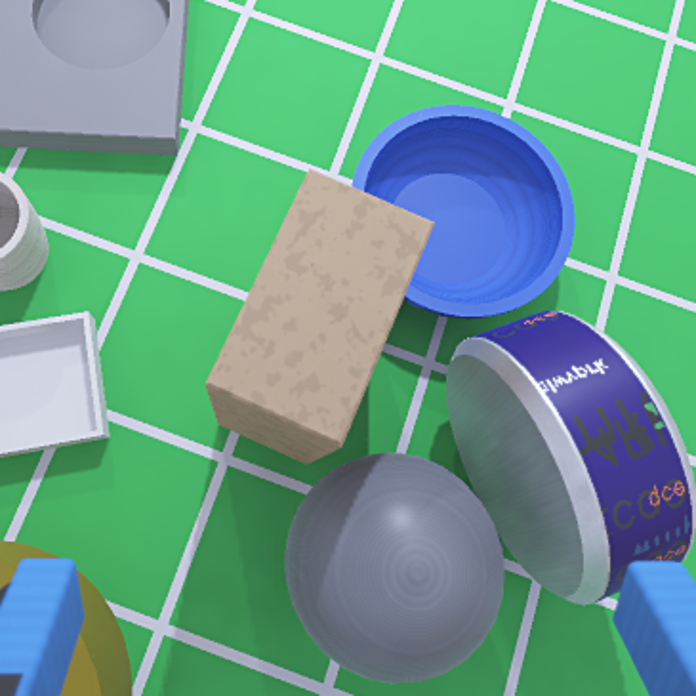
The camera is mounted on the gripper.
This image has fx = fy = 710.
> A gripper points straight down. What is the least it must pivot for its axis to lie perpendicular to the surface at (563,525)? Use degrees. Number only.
90
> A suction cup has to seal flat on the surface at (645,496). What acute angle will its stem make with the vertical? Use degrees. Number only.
19
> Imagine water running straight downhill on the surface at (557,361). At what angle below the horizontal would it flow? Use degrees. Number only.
36
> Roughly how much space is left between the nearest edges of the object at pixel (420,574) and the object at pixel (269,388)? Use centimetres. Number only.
0.6
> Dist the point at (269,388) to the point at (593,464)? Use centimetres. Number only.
8.5
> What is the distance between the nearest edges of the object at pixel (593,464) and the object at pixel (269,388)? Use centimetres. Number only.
2.8
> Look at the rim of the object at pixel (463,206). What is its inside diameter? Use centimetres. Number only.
7.5
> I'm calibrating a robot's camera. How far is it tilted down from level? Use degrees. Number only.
76
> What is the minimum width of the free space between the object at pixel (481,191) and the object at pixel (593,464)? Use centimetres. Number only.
1.0
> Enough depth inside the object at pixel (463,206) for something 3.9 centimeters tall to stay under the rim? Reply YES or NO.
NO
